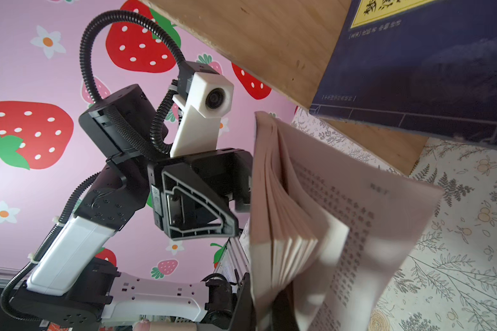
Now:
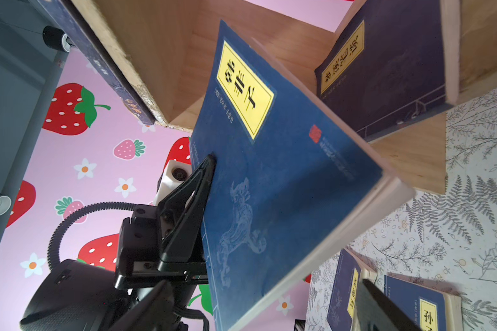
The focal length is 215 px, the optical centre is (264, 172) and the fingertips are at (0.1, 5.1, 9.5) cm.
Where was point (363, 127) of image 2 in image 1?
[400, 113]
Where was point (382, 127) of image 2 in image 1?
[429, 129]
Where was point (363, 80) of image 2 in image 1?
[425, 46]
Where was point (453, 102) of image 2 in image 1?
out of view
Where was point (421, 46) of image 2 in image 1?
out of view
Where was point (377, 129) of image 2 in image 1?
[419, 127]
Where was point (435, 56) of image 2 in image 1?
out of view
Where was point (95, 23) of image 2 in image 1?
out of view
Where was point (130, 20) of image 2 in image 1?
out of view
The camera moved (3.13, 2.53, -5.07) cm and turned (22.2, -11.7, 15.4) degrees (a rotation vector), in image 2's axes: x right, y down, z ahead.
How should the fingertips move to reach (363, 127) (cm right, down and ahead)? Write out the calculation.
Same point in image 1: (400, 113)
Lens distortion: small
Without the rotation = (400, 113) rotated by (-22.2, 11.7, -15.4) degrees = (446, 152)
Shift in x = 446 - 363 = 83 px
Pixels from centre = 446 - 264 = 182 px
Depth = (focal length × move right - pixels from centre × move ahead) / shift = (215 × 3.13 - 182 × (-5.07)) / 83 = (672.95 - (-922.74)) / 83 = 1595.69 / 83 = 19.2 cm
Right of the camera ≈ 8.9 cm
Down from the camera ≈ -3.7 cm
Offset = (right, down, depth) - fingertips = (8.9, -3.7, 19.2) - (0.1, 5.1, 9.5) = (8.8, -8.8, 9.7) cm
Between the fingers? no
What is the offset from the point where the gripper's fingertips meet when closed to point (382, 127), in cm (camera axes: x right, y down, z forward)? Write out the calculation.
Same point in image 1: (429, 129)
Lens distortion: small
Without the rotation = (429, 129) rotated by (-22.2, 11.7, -15.4) degrees = (492, 157)
Shift in x = 492 - 382 = 110 px
Pixels from centre = 492 - 264 = 228 px
Depth = (focal length × move right - pixels from centre × move ahead) / shift = (215 × 3.13 - 228 × (-5.07)) / 110 = (672.95 - (-1155.96)) / 110 = 1828.91 / 110 = 16.6 cm
Right of the camera ≈ 9.1 cm
Down from the camera ≈ -3.2 cm
Offset = (right, down, depth) - fingertips = (9.1, -3.2, 16.6) - (0.1, 5.1, 9.5) = (9.0, -8.3, 7.1) cm
Between the fingers? no
